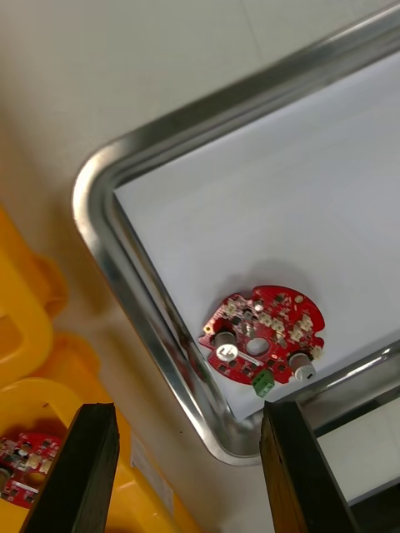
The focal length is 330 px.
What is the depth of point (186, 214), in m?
0.225
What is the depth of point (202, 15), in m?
0.197
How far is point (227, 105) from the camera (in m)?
0.181
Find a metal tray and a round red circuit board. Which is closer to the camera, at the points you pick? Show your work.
Metal tray: pixel (96, 210), depth ≈ 19.5 cm
Round red circuit board: pixel (287, 321), depth ≈ 24.1 cm
Comparison: 19.5 < 24.1
Closer to the camera: metal tray
